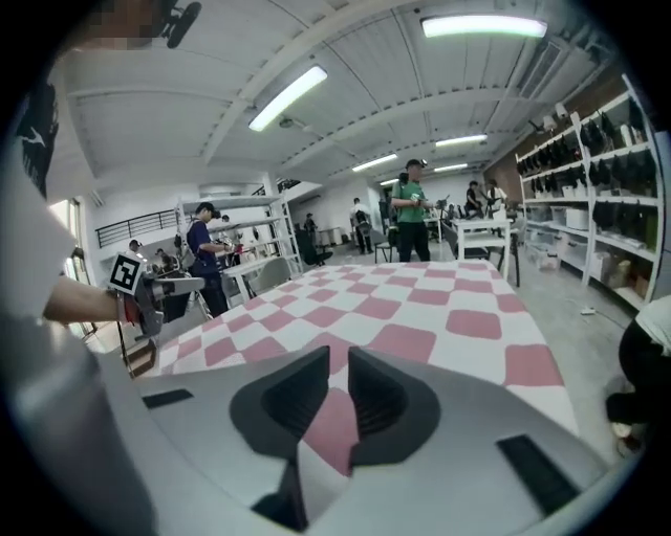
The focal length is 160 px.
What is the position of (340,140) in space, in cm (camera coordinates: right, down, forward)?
(2.8, -266.3, 273.6)

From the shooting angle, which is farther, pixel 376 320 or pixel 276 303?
pixel 276 303

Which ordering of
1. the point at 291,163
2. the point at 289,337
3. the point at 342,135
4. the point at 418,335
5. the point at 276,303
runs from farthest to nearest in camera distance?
the point at 291,163
the point at 342,135
the point at 276,303
the point at 289,337
the point at 418,335

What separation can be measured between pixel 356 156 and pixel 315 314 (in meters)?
4.838

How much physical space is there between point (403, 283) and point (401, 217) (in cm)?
185.3

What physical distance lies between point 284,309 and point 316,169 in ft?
16.189

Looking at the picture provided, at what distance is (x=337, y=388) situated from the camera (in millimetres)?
158

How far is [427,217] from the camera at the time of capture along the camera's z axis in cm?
437.9

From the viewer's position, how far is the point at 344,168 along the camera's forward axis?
4.596m

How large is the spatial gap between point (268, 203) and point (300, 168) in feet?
5.224

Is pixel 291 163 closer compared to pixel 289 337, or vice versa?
pixel 289 337

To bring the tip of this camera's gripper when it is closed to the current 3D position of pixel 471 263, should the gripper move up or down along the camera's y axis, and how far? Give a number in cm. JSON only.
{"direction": "up", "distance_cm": 7.0}

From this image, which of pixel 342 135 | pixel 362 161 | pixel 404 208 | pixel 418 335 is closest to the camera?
pixel 418 335

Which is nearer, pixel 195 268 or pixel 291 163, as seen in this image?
pixel 195 268

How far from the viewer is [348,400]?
0.462ft

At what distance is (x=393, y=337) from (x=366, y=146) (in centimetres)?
458.2

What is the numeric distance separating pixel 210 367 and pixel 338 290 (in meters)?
0.352

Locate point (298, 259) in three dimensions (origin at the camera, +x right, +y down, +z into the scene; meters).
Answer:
(-0.882, -0.209, 3.350)

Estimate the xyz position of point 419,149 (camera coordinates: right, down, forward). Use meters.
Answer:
(2.377, -3.518, 3.653)

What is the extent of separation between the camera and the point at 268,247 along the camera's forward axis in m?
5.273

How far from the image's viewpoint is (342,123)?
91.37 inches

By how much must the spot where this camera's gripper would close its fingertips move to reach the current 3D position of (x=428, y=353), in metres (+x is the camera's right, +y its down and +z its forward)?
(0.124, 0.058, 0.069)

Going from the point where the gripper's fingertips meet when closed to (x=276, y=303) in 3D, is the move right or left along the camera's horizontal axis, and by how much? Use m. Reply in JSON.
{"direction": "left", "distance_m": 0.180}

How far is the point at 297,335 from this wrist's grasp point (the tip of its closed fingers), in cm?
20.0

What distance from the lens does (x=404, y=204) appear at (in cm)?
180.8

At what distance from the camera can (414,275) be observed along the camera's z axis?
429 mm

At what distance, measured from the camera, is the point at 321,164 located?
4002 millimetres
